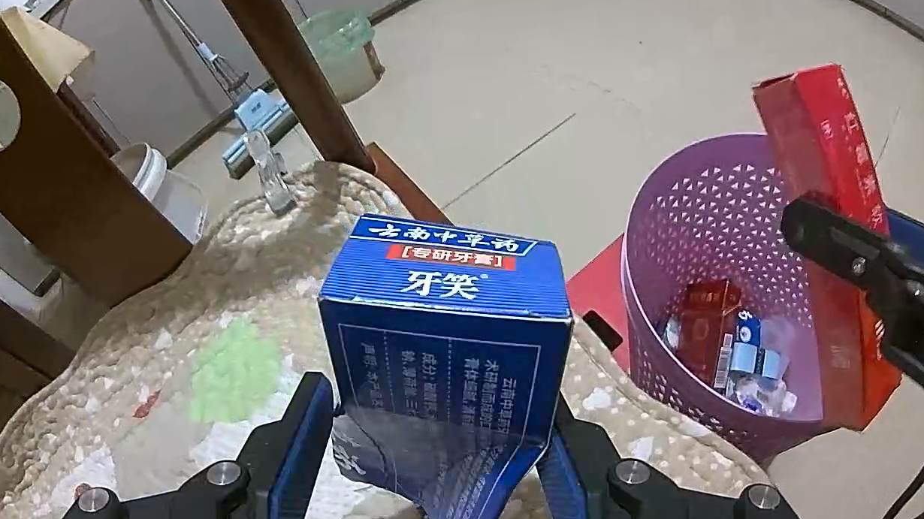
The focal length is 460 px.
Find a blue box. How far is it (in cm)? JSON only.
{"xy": [446, 328], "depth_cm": 7.9}
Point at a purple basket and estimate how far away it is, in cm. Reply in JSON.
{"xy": [705, 216], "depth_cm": 32.6}
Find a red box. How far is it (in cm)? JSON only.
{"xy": [809, 115], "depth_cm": 10.5}
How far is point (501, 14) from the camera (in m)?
1.30
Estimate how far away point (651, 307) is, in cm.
38.0
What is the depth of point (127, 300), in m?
0.31
